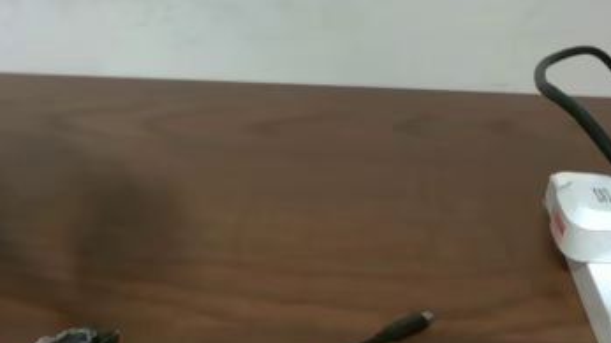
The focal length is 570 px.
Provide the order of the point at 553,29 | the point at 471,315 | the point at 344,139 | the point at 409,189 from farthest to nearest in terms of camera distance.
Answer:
the point at 553,29
the point at 344,139
the point at 409,189
the point at 471,315

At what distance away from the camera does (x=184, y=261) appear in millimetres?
377

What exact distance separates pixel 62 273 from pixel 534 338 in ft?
0.936

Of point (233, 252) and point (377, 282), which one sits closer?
point (377, 282)

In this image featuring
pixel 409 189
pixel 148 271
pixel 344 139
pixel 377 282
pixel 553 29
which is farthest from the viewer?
pixel 553 29

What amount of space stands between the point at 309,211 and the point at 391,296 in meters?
0.105

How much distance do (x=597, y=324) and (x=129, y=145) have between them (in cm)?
39.6

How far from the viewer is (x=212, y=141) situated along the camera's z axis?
51.6 centimetres

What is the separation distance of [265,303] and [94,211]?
16.5cm

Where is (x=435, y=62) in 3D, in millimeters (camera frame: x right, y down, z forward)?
(136, -113, 580)

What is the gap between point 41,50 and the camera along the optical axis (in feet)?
2.132

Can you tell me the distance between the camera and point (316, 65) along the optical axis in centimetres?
60.5

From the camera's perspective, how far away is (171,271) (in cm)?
37.0

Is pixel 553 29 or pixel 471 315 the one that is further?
pixel 553 29

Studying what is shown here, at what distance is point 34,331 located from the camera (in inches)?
13.19

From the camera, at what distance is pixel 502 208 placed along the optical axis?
0.402 m

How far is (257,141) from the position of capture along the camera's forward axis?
0.511m

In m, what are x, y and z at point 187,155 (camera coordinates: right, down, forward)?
(-0.096, -0.013, 0.496)

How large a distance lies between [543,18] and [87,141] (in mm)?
441

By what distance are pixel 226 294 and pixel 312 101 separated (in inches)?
10.94

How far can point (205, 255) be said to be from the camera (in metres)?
0.381

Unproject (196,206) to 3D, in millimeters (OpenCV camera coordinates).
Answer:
(-77, 26, 430)
